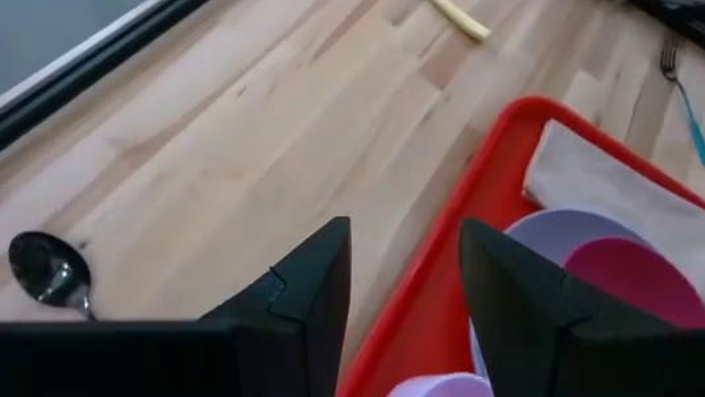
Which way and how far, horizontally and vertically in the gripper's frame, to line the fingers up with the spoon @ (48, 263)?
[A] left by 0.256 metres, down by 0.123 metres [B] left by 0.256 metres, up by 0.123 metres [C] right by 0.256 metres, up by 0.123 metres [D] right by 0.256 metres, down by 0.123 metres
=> A
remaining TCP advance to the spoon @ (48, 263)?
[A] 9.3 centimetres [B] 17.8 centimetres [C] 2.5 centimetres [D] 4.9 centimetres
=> B
